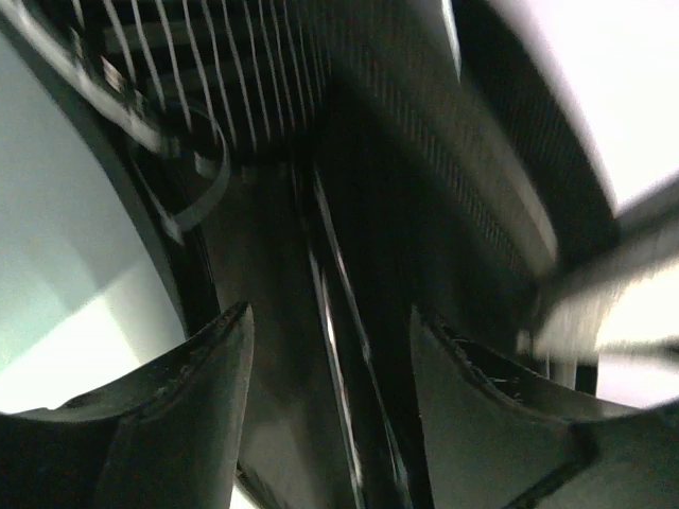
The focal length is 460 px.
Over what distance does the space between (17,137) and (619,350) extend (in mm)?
147

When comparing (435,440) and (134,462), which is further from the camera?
(435,440)

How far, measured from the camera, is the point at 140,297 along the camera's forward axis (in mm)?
150

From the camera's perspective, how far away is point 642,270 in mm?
78

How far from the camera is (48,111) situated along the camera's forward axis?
0.123 meters

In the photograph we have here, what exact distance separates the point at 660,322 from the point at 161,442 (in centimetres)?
8.6

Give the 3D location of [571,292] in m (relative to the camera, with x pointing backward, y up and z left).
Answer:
(-0.083, -0.007, -0.042)

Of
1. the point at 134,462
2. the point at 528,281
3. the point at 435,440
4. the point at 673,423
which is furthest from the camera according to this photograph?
the point at 435,440

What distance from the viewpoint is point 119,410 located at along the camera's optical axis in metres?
0.066

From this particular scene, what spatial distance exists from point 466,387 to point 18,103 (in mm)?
128

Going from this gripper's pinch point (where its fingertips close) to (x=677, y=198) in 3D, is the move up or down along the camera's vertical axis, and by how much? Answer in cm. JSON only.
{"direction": "up", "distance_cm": 2.8}

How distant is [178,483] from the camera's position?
78 mm

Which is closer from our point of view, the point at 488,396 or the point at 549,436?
the point at 549,436

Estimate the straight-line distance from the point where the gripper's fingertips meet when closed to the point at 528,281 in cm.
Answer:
7.6

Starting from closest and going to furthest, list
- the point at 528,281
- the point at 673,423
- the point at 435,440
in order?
the point at 673,423 < the point at 528,281 < the point at 435,440

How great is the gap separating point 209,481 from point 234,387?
2.7 cm

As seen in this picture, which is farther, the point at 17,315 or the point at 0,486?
the point at 17,315

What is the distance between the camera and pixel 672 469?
0.125ft

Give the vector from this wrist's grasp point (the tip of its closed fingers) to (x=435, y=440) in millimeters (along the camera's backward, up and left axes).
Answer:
(40, -27, -26)

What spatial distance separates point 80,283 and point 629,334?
0.455 ft

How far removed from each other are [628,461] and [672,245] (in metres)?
0.049

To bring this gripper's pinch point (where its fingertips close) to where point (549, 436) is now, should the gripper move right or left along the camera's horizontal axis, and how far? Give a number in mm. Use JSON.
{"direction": "right", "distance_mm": 27}

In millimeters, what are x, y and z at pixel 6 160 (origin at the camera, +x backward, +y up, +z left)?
(-116, 24, 86)

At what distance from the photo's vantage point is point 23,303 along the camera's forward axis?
0.122 metres

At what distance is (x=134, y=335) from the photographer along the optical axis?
0.488 ft

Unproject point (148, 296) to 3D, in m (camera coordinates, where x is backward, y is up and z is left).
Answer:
(-0.152, -0.014, 0.064)

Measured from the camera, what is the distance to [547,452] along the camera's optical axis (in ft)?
0.172
